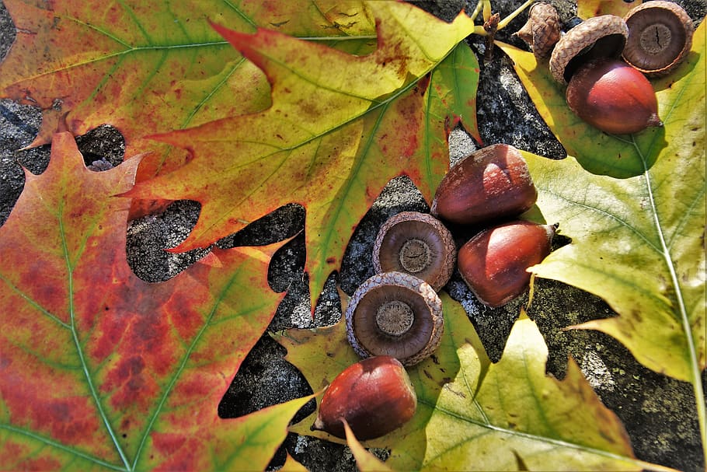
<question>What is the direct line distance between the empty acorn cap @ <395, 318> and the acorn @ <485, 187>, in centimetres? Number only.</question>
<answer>3.4</answer>
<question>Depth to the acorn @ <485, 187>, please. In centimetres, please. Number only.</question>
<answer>17.0</answer>
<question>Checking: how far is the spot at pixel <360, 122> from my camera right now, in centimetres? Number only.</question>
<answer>16.7</answer>
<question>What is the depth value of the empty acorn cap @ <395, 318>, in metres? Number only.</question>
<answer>0.168</answer>
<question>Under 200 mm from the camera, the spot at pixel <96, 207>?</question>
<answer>Yep.</answer>
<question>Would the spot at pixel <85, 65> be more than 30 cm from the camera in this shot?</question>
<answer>Nope.</answer>
